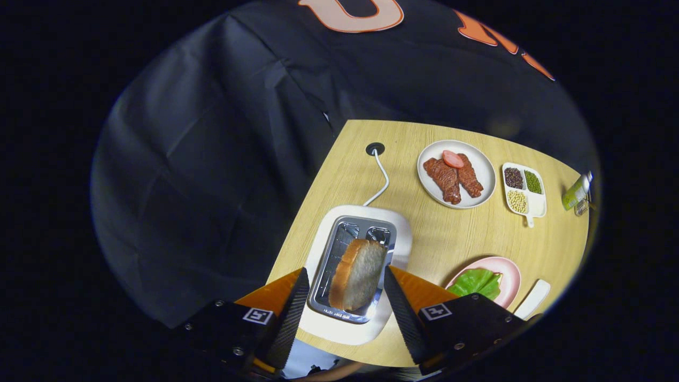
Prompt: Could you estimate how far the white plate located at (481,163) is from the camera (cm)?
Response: 34.3 cm

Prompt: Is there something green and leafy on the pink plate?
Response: Yes, there is.

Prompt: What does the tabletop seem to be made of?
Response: It seems to be made of light-coloured wood.

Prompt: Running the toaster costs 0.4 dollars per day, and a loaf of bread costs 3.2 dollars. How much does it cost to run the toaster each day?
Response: It costs 0.4 dollars per day to run the toaster.

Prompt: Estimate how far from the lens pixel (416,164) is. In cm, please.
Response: 43.3 cm

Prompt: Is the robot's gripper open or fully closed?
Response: Open

